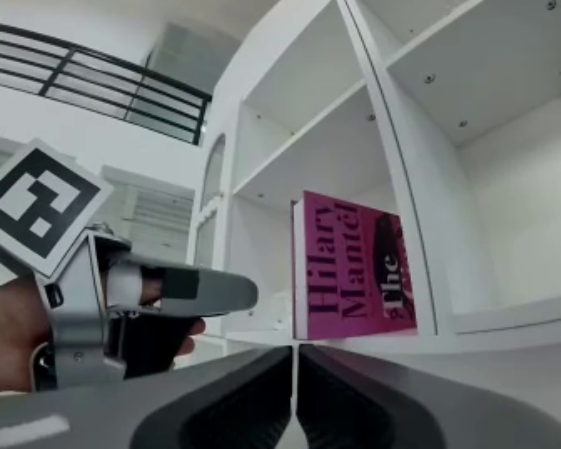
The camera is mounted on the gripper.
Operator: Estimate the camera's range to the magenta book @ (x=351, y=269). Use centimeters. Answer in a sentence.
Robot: The camera is separated from the magenta book @ (x=351, y=269) by 27.5 cm.
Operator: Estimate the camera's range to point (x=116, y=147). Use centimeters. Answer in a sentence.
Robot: The camera is separated from point (x=116, y=147) by 176.4 cm.
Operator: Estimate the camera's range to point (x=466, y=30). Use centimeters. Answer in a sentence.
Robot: The camera is separated from point (x=466, y=30) by 20.5 cm.
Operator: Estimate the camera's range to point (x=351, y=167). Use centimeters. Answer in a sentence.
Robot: The camera is separated from point (x=351, y=167) by 47.8 cm.
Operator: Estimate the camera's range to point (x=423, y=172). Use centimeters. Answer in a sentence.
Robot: The camera is separated from point (x=423, y=172) by 21.9 cm.
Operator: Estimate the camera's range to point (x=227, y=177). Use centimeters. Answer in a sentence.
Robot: The camera is separated from point (x=227, y=177) by 60.4 cm.
